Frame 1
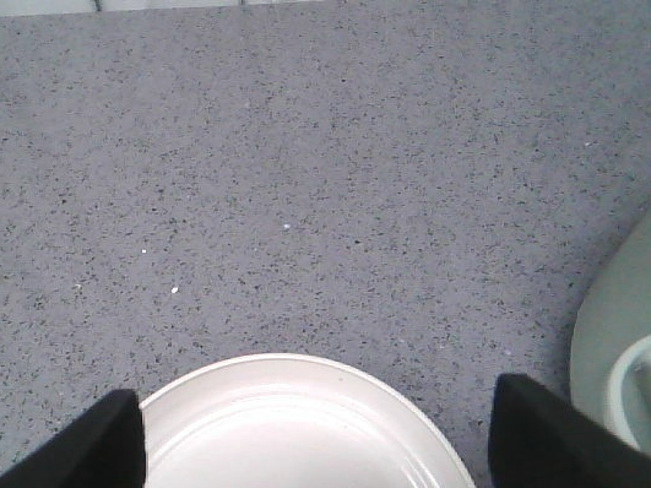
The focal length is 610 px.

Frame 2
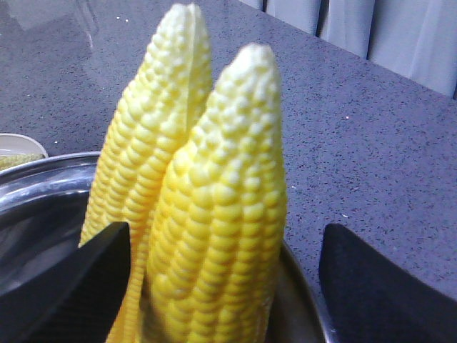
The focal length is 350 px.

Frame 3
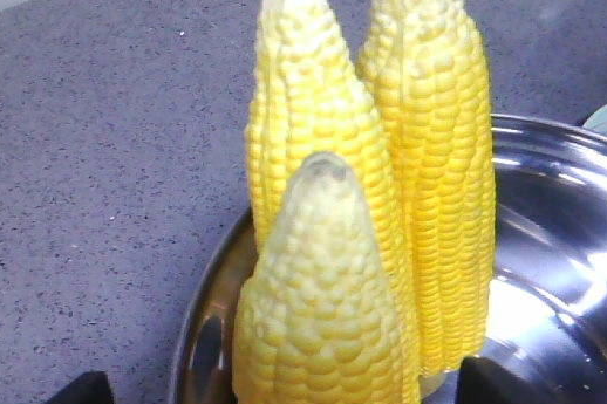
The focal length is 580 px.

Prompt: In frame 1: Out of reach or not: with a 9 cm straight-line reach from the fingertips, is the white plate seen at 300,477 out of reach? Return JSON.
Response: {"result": true}

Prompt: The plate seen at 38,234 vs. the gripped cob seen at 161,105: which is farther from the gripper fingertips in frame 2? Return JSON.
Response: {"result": "plate"}

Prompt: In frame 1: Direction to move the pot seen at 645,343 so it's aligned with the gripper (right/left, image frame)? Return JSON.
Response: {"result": "left"}

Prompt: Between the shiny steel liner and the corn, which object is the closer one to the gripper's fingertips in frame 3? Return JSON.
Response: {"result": "corn"}

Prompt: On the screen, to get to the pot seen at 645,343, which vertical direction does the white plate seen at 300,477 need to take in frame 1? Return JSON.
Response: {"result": "up"}

